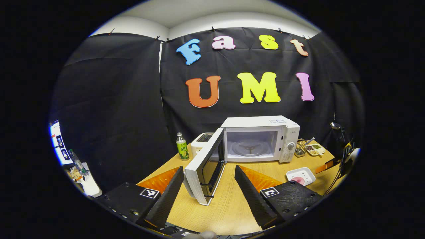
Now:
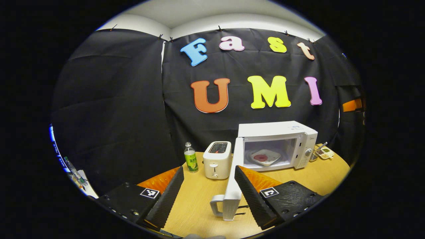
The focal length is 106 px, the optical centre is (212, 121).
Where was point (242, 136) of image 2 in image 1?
[224, 127]
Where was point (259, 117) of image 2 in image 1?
[248, 111]
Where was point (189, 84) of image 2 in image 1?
[184, 81]
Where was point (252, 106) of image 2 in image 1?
[241, 101]
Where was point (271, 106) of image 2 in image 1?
[260, 101]
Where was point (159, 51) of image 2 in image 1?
[157, 52]
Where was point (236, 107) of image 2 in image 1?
[227, 102]
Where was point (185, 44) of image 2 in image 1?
[180, 45]
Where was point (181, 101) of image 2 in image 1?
[176, 97]
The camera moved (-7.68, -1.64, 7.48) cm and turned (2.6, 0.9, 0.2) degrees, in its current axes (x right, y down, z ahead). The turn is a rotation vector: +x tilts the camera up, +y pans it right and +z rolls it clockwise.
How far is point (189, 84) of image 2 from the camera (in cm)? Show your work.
Same point in image 1: (184, 81)
Lens distortion: too large to triangulate
Depth ≈ 79.3 cm
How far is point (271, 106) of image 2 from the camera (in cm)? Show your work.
Same point in image 1: (260, 101)
Lens distortion: too large to triangulate
Depth ≈ 72.0 cm
